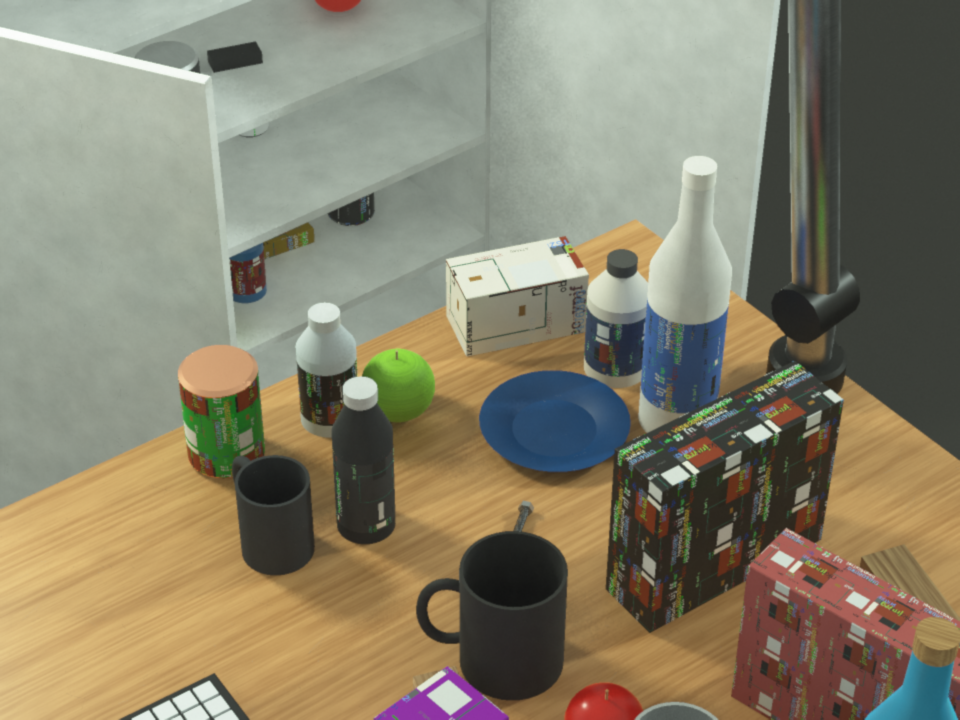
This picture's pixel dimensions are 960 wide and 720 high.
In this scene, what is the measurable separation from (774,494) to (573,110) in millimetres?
1105

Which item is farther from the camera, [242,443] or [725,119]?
[725,119]

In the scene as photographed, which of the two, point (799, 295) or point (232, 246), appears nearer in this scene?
point (799, 295)

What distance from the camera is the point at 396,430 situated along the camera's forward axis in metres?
1.957

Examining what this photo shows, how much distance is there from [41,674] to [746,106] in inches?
48.67

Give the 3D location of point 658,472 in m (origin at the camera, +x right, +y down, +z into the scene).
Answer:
(0.148, 0.093, 1.662)

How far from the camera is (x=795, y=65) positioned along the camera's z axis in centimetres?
179.3

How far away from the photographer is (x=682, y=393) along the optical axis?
190.1cm

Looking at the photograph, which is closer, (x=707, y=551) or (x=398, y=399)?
(x=707, y=551)

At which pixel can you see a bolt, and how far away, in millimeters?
(523, 514), 1855 millimeters

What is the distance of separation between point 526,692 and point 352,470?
0.253 meters

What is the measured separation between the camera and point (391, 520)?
1839 millimetres

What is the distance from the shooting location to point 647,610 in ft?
5.721

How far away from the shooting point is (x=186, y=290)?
7.077 feet

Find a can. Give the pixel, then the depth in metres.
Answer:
[221,408], 1.842 metres

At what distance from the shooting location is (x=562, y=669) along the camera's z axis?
67.90 inches

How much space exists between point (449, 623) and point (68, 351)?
2.402ft

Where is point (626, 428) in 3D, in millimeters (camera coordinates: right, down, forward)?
(142, 66, 1938)

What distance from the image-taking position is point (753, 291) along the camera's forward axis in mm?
3219
